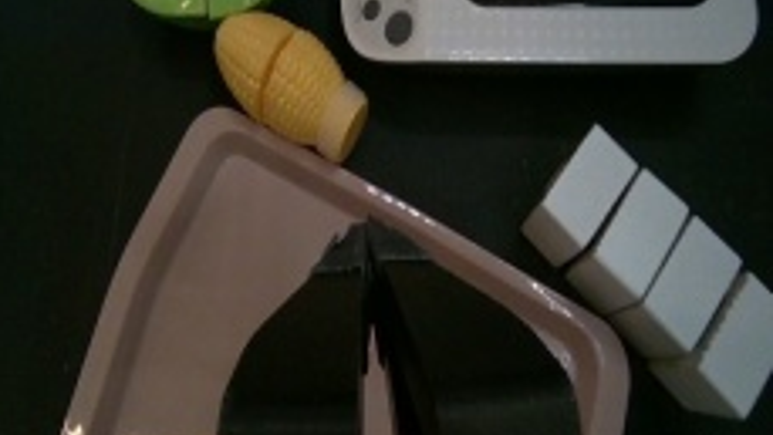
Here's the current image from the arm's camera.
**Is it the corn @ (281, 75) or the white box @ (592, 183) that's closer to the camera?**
The white box.

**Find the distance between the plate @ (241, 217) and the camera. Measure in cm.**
25.8 cm.

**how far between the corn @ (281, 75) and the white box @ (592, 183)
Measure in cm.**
13.6 cm.

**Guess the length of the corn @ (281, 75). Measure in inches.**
3.0 in.

